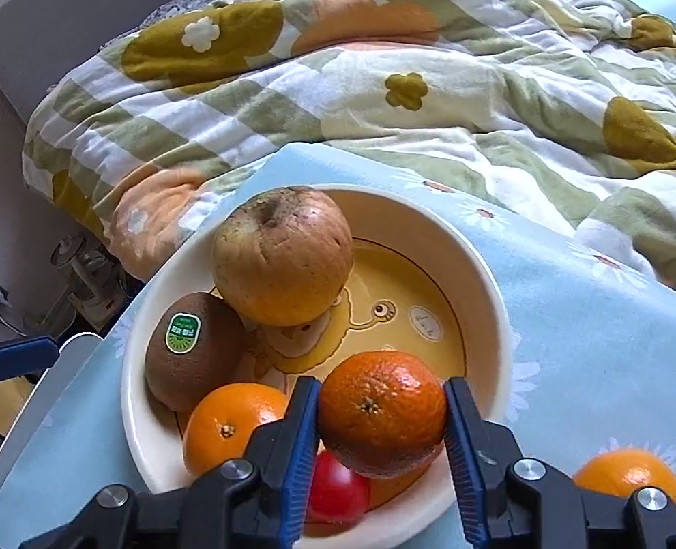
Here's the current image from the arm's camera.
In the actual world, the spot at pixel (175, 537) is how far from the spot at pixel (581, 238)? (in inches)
16.1
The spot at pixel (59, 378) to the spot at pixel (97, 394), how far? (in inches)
1.2
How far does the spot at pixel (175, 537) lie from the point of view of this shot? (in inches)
2.5
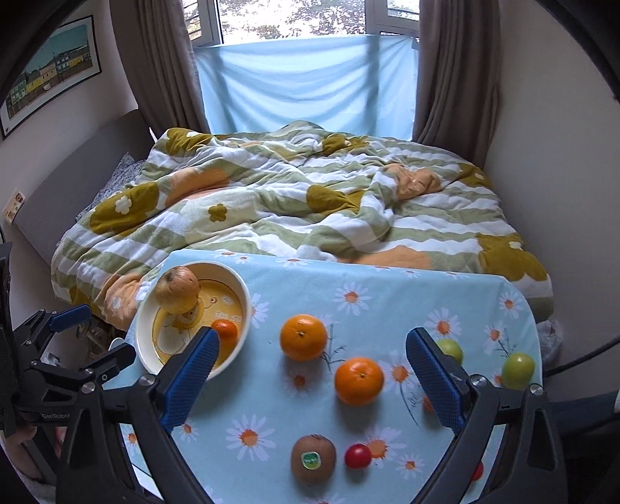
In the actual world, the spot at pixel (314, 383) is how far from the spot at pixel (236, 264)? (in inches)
9.3
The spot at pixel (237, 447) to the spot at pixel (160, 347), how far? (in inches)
7.5
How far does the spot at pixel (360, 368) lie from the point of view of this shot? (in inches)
9.5
